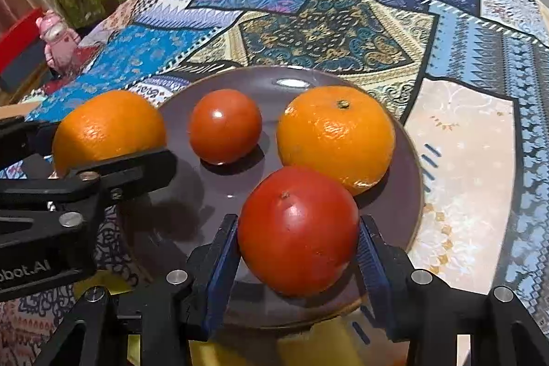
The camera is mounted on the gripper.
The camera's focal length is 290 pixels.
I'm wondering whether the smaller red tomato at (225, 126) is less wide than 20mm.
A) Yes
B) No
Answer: B
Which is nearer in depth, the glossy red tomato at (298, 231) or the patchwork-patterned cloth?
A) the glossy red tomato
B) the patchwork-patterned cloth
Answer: A
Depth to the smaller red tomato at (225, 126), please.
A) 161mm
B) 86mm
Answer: A
